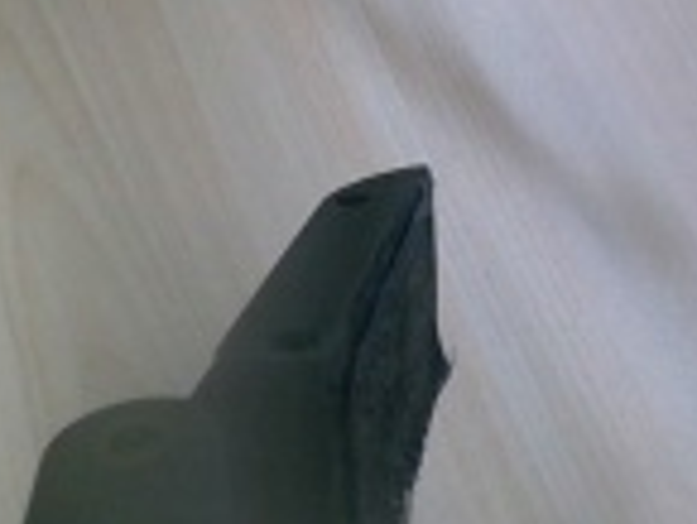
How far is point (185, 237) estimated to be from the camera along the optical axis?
23.2 centimetres

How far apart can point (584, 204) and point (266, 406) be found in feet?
0.519

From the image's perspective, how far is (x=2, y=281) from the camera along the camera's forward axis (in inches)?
9.25

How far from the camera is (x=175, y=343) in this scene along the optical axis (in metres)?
0.226

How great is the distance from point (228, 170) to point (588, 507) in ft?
0.338

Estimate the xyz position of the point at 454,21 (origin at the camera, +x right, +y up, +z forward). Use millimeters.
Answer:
(24, 54, 235)

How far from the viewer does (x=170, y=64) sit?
242 millimetres

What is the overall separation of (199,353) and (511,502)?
0.228ft

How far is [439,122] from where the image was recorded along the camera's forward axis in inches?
9.04

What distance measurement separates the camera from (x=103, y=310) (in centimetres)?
23.0

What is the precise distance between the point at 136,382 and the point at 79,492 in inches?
6.26

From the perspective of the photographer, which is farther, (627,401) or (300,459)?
(627,401)

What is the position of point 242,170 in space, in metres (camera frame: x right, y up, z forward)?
(-0.021, 0.020, 0.233)

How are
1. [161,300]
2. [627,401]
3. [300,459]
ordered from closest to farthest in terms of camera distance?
[300,459]
[627,401]
[161,300]

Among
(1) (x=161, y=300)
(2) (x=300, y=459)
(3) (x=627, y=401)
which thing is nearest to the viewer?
(2) (x=300, y=459)

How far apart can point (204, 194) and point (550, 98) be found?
77mm

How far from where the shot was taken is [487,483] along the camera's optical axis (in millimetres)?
210

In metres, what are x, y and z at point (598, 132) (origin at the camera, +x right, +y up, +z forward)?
(0.055, 0.028, 0.223)

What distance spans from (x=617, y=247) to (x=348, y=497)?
0.153 m

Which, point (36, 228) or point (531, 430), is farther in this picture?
point (36, 228)

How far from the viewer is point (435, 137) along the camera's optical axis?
0.751 feet

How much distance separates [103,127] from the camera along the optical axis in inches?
9.47

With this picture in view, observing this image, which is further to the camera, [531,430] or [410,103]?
[410,103]
